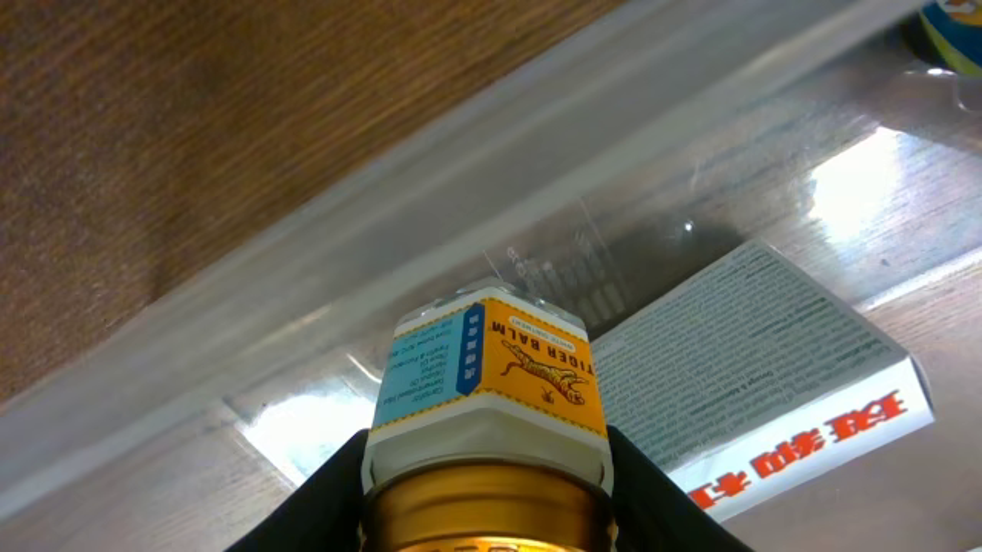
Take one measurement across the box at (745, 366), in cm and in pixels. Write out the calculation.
Physical size ~ 5.5 cm
Opposite edges: (690, 278), (814, 475)
Size in pixels = sqrt((814 - 690)**2 + (475 - 278)**2) = 233 px
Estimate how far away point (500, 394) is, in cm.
7.6
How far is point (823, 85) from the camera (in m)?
0.123
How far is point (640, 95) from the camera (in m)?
0.121
